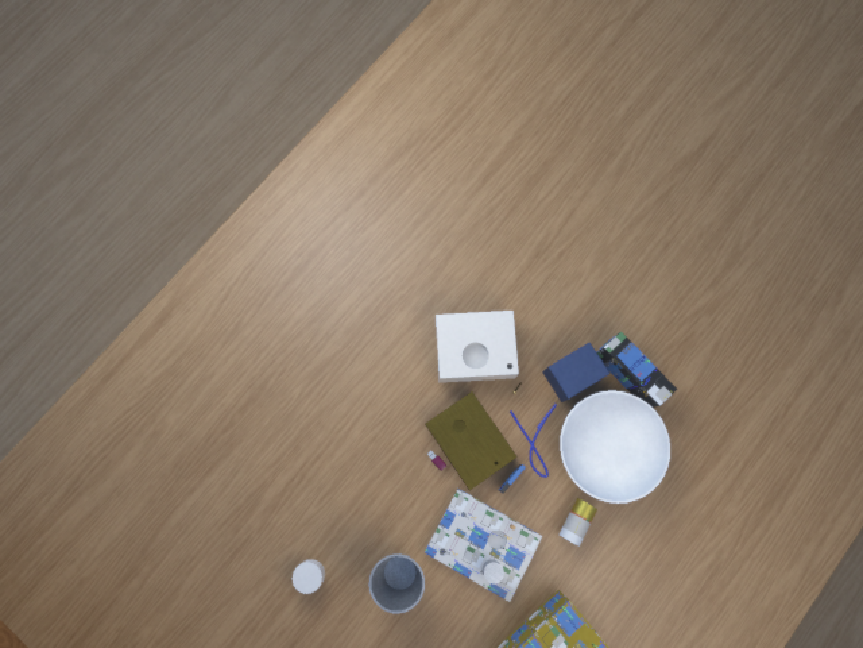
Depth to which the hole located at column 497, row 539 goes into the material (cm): 0.9
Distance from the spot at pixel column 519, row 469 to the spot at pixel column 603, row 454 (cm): 13.7
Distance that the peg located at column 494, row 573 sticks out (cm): 3.1
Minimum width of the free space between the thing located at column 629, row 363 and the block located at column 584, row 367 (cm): 1.1
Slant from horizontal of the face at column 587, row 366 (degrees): 0
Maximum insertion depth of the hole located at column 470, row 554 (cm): 0.5
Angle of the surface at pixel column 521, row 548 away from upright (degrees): 90
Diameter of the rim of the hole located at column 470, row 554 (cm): 1.9
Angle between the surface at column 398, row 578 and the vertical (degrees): 90
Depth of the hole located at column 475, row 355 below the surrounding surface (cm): 1.8
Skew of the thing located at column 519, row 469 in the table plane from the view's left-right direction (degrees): 48
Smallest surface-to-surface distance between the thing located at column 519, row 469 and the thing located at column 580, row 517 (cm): 8.9
